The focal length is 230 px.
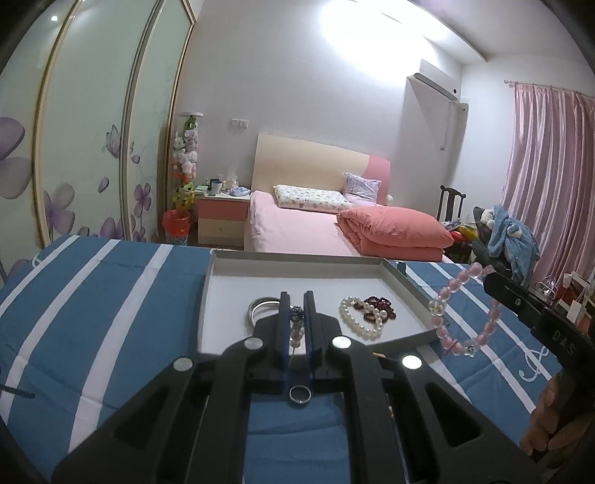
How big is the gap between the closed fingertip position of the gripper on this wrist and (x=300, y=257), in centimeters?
26.7

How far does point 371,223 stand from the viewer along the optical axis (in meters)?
1.26

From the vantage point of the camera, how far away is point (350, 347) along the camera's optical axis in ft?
0.24

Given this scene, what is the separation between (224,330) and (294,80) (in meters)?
2.35

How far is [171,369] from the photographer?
6.0 cm

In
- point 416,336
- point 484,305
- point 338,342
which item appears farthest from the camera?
point 484,305

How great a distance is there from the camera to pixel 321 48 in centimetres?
172.7

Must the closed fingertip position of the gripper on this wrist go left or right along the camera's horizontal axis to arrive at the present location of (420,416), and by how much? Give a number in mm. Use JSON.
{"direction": "right", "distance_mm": 34}

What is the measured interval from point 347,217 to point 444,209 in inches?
67.55

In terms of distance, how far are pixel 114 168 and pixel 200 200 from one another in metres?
0.88

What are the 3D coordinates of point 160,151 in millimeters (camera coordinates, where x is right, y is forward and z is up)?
(-1236, 1687, 831)

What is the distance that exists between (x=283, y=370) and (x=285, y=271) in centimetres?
31.8

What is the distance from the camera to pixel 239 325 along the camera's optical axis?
0.856 ft

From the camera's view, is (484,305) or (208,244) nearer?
(484,305)

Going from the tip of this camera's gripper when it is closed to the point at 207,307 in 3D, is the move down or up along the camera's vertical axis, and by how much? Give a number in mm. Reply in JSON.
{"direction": "down", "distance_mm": 49}

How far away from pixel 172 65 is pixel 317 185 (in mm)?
1893

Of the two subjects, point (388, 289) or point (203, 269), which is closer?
point (203, 269)

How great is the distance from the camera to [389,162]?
2377mm

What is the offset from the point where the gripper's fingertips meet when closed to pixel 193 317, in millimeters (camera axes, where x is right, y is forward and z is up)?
(-130, 126, -58)

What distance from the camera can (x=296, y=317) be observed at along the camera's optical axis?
0.391 feet

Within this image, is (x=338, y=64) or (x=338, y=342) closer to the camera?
(x=338, y=342)

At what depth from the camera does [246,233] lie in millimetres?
1779

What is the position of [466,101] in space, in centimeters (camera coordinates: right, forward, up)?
(242.0, 210.1, 201.3)

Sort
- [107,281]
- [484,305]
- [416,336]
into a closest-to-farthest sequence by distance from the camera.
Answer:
1. [416,336]
2. [107,281]
3. [484,305]

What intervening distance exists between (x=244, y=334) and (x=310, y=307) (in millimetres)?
175

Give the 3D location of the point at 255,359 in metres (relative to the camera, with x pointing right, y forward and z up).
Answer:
(-0.014, 0.072, -0.041)

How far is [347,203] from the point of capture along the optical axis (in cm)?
198.0
